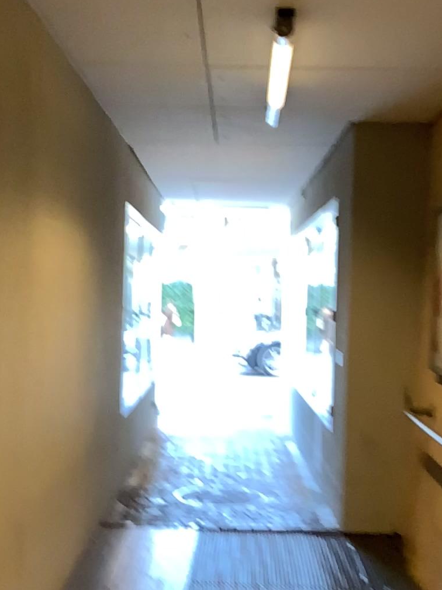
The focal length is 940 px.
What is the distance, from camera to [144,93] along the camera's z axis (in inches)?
197

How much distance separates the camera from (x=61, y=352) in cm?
452

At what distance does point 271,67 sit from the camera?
4335 millimetres

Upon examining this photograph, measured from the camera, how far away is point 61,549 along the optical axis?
179 inches

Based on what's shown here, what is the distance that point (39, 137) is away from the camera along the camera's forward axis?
3.89 metres
